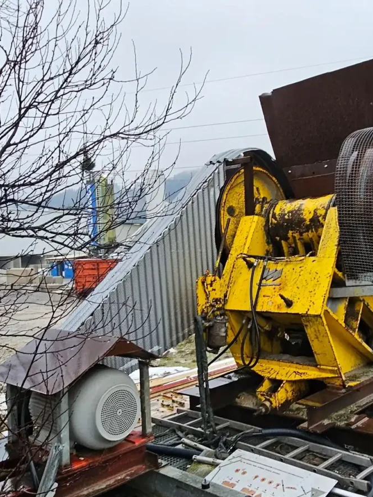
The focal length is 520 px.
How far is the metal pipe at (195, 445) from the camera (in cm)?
356.1
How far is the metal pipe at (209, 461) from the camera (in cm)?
327.1
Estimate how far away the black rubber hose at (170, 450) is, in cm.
343.9
